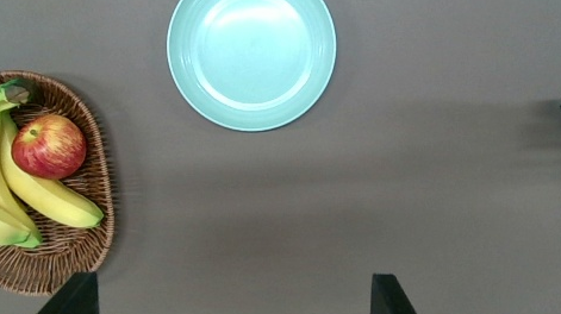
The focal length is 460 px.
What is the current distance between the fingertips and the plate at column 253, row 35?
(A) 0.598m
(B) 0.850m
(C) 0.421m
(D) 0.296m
(C) 0.421m

